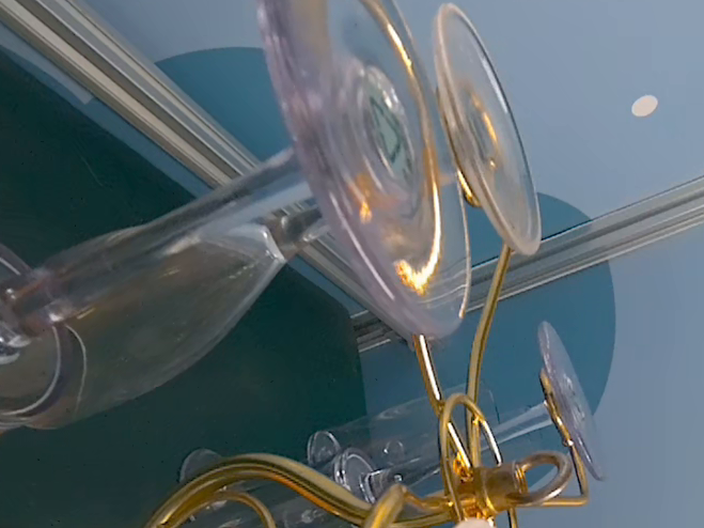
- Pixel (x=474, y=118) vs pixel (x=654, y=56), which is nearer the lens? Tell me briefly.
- Pixel (x=474, y=118), it seems.
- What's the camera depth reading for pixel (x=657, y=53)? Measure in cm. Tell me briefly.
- Roughly 60.8 cm.
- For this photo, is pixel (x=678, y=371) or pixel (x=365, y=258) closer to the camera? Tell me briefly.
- I'd say pixel (x=365, y=258).
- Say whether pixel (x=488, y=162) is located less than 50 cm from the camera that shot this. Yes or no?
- Yes
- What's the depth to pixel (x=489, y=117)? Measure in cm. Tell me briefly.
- It's 23.8 cm away.
